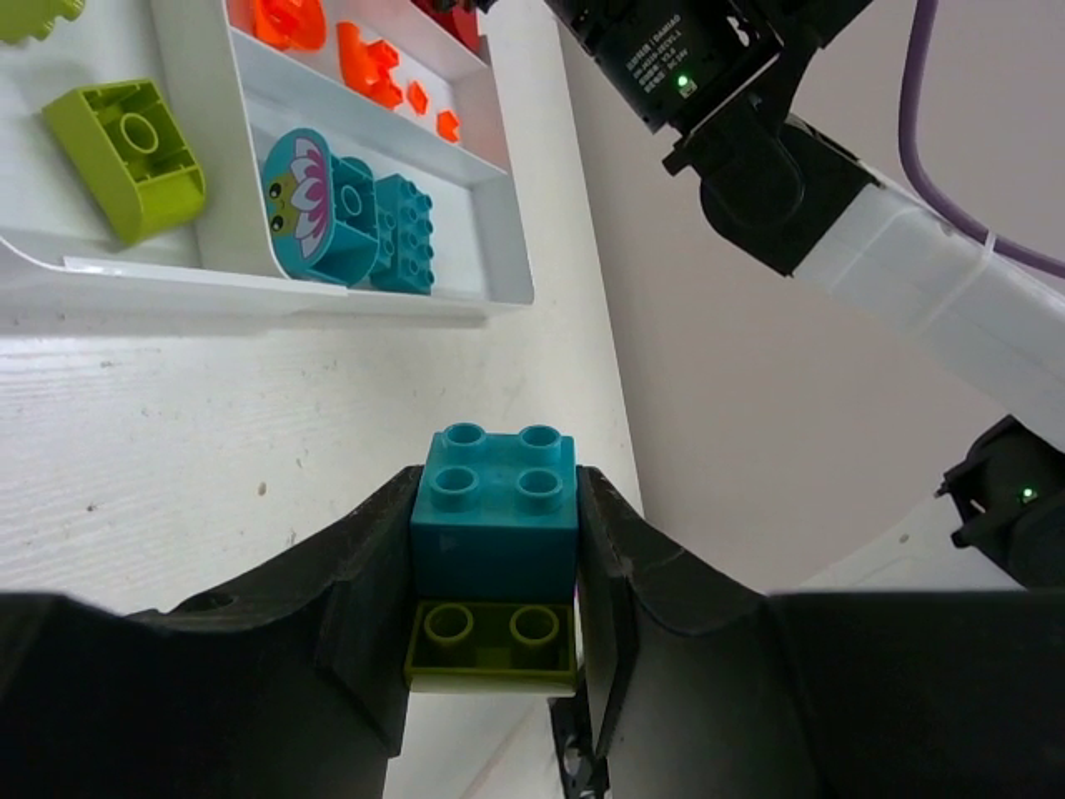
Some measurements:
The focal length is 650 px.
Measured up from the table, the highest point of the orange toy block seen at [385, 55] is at 2.3 cm.
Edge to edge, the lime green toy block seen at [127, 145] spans 3.7 cm.
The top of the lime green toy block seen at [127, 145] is 2.6 cm above the table.
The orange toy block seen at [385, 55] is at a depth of 37.2 cm.
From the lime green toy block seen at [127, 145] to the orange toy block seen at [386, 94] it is 19.3 cm.
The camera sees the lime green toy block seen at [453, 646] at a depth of 11.5 cm.
